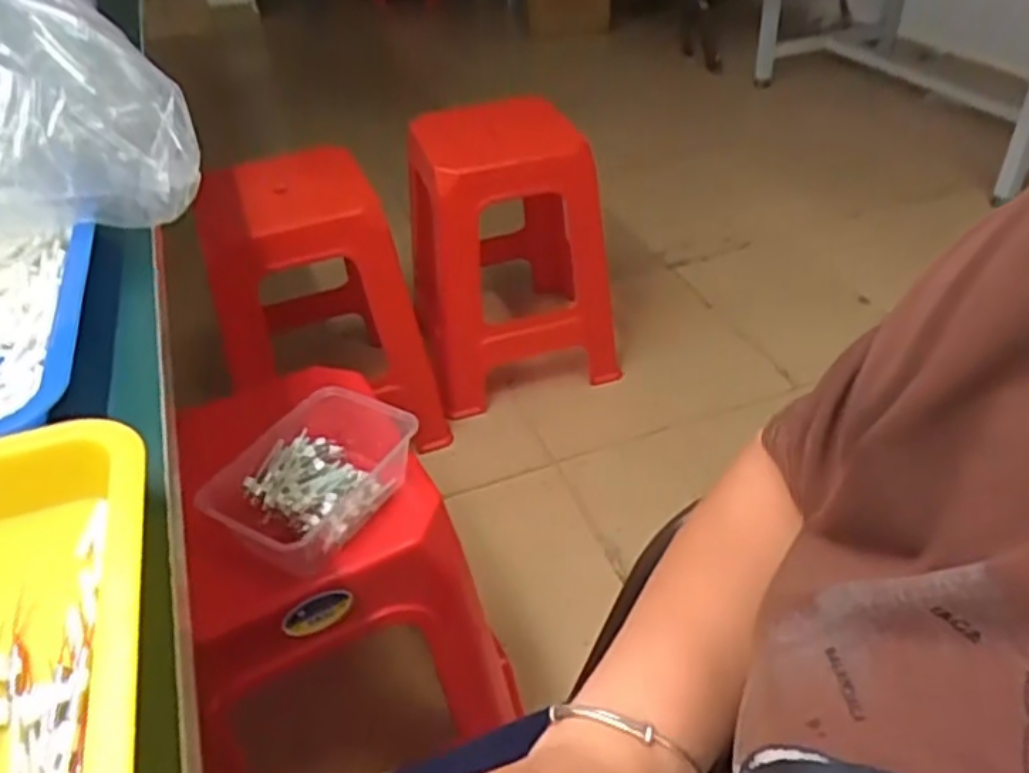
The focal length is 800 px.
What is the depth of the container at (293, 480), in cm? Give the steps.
Edges: (386, 403), (249, 551)
True size ~ 17.4 cm
Apparent size = sqrt((386 - 249)**2 + (551 - 403)**2) = 202 px
Depth = focal length * true size / apparent size = 800 * 17.4 / 202 = 68.9 cm
